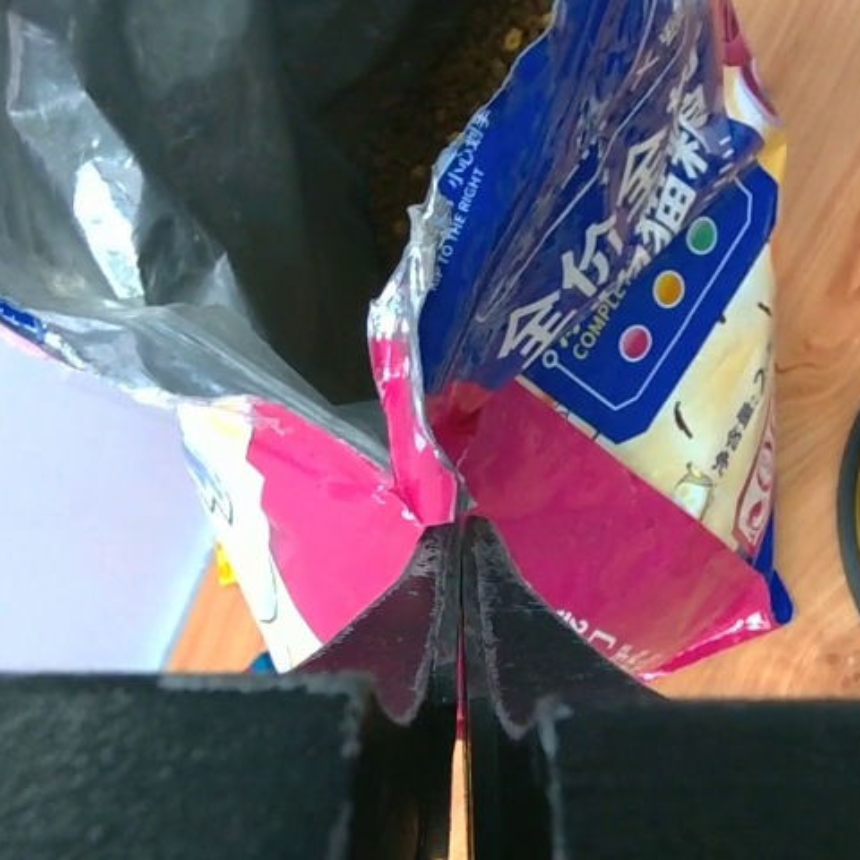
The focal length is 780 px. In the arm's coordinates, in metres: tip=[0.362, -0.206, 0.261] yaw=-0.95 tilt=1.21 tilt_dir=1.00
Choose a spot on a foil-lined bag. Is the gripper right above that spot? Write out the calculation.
Foil-lined bag: at (364, 448)
Where the gripper would land: (463, 528)
Gap right in the image ≈ 0.002 m
Gap up in the image ≈ 0.012 m
Image right, in the arm's axes = (cos(yaw), sin(yaw)) = (cos(-0.95), sin(-0.95)) = (0.582, -0.813)
Image up, in the arm's axes = (-sin(yaw), cos(yaw)) = (0.813, 0.582)
Move = gap right × image right + gap up × image up = 0.002 × (0.582, -0.813) + 0.012 × (0.813, 0.582) = (0.011, 0.005) m
Target = tip + move = (0.362, -0.206) + (0.011, 0.005) = (0.373, -0.201) m
Length of the move = √(0.011² + 0.005²) = 0.012 m
Lined up (within 0.02 m)? 0.012 < 0.02, so yes
